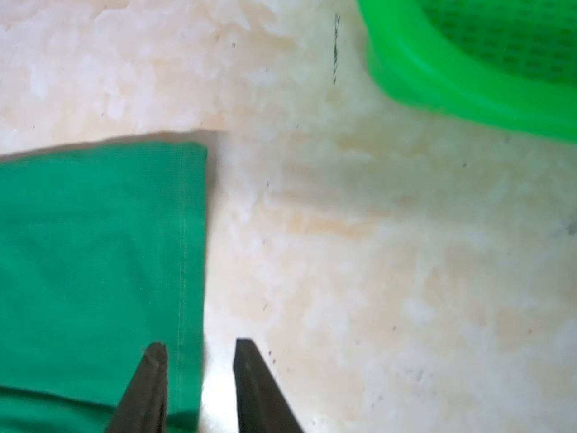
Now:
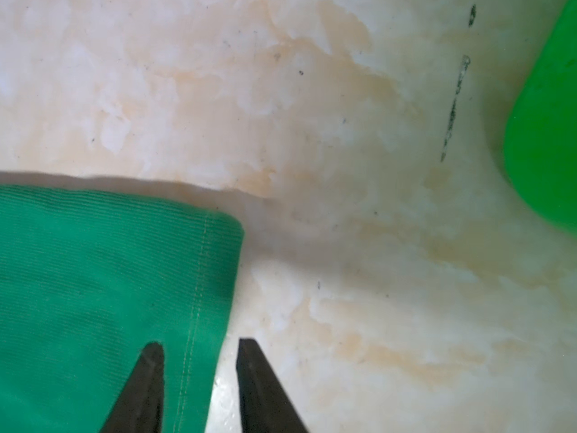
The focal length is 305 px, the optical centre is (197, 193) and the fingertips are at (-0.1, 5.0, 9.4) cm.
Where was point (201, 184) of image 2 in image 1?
[178, 130]
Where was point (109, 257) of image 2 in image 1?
[121, 188]
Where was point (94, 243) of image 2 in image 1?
[110, 181]
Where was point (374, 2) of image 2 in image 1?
out of view
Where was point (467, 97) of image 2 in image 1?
[342, 39]
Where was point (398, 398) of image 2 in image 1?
[336, 253]
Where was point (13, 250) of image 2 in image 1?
[55, 198]
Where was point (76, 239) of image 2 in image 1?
[97, 181]
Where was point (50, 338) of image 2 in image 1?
[85, 256]
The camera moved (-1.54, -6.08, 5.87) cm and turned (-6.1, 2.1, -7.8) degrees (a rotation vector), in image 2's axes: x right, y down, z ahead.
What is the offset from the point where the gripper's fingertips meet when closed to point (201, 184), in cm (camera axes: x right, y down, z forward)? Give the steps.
Same point in image 1: (178, 130)
Lens distortion: small
Corrected for the turn = (178, 130) rotated by (6.1, -2.1, 7.8) degrees = (177, 92)
Parallax in y = 92 - 184 = -92 px
Pixels from centre = 92 - 193 = -101 px
Depth = (focal length × move down - pixels from centre × move ahead) / parallax = (305 × (-6.08) - (-101) × 5.87) / (-92) = (-1854.4 - (-592.87)) / (-92) = -1261.53 / (-92) = 13.7 cm
Right of the camera = (x - centre x) × depth / focal length = (201 - 197) × 13.7 / 305 = 0.2 cm
Down from the camera = (y - centre y) × depth / focal length = (184 - 193) × 13.7 / 305 = -0.4 cm
Offset = (right, down, depth) - fingertips = (0.2, -0.4, 13.7) - (-0.1, 5.0, 9.4) = (0.3, -5.4, 4.3) cm
Between the fingers? no
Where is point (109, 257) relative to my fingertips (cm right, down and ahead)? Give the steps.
Same point in image 1: (121, 188)
Lens distortion: small
Corrected for the turn = (121, 188) rotated by (6.1, -2.1, 7.8) degrees = (112, 144)
Parallax in y = 144 - 257 = -113 px
Pixels from centre = 144 - 193 = -49 px
Depth = (focal length × move down - pixels from centre × move ahead) / parallax = (305 × (-6.08) - (-49) × 5.87) / (-113) = (-1854.4 - (-287.63)) / (-113) = -1566.77 / (-113) = 13.9 cm
Right of the camera ≈ -4.0 cm
Down from the camera ≈ 2.7 cm
Offset = (right, down, depth) - fingertips = (-4.0, 2.7, 13.9) - (-0.1, 5.0, 9.4) = (-3.9, -2.3, 4.5) cm
Between the fingers? no
